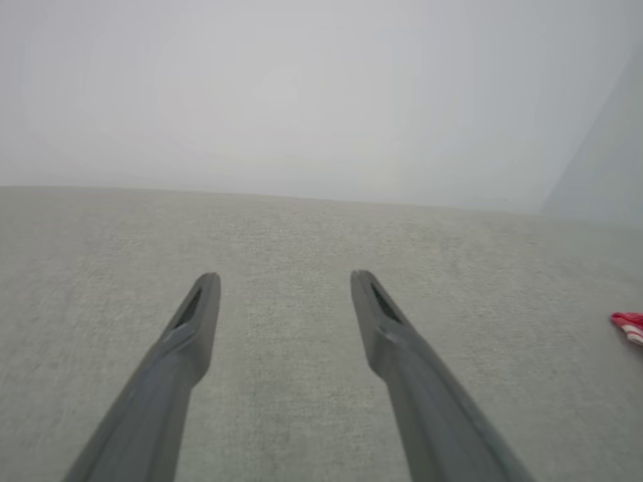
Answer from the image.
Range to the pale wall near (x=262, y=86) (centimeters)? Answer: roughly 48.1 cm
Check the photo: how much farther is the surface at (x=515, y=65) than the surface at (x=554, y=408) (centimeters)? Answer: roughly 34.6 cm
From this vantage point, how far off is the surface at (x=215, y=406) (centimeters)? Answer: roughly 17.1 cm
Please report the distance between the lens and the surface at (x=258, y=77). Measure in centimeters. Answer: roughly 47.2 cm
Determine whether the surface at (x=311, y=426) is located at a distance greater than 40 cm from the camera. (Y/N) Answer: N
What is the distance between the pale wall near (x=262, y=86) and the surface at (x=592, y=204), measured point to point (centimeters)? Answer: roughly 78.4 cm
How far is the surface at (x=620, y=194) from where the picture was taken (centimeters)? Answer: roughly 80.1 cm
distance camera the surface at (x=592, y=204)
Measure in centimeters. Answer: roughly 79.8 cm
